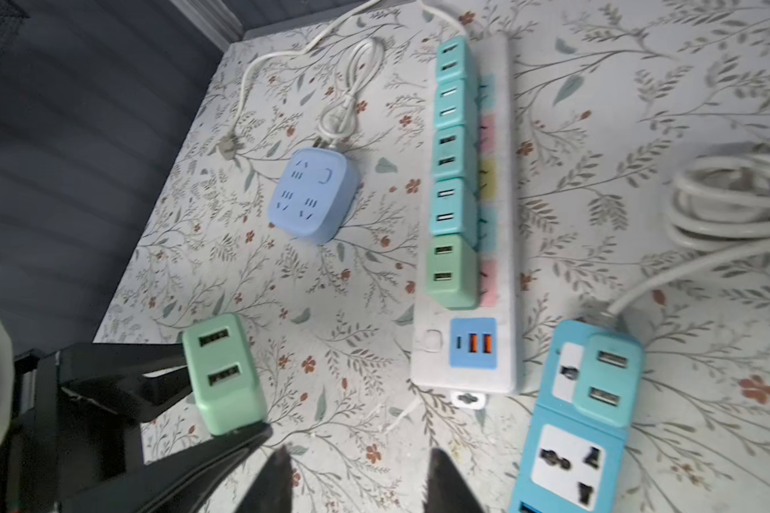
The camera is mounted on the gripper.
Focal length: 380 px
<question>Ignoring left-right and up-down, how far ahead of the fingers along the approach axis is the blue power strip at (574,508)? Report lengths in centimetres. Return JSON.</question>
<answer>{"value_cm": 6.9}</answer>
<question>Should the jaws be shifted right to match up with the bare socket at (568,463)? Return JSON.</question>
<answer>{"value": true}</answer>
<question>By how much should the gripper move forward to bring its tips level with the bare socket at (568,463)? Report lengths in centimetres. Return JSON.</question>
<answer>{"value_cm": 8.5}</answer>
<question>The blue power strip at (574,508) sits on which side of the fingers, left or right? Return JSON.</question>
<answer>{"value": "right"}</answer>
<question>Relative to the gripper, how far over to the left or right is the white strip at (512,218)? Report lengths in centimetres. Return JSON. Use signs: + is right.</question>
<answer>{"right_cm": 12.2}</answer>
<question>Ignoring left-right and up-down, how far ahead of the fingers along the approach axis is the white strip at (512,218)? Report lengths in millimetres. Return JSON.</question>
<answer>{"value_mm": 211}</answer>
